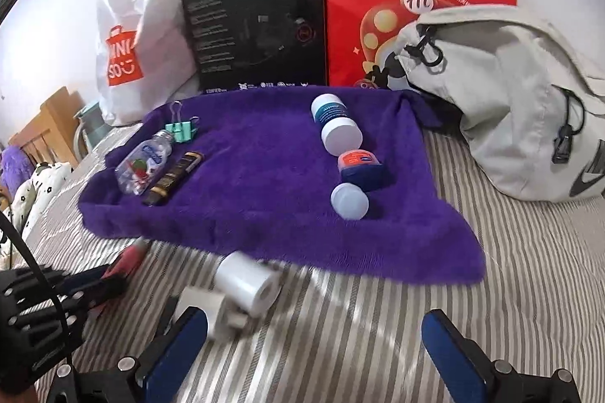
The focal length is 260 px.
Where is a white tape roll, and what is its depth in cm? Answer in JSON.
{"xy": [250, 283], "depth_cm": 13.7}
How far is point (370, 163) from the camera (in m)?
0.195
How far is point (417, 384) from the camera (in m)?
0.121
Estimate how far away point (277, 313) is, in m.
0.154
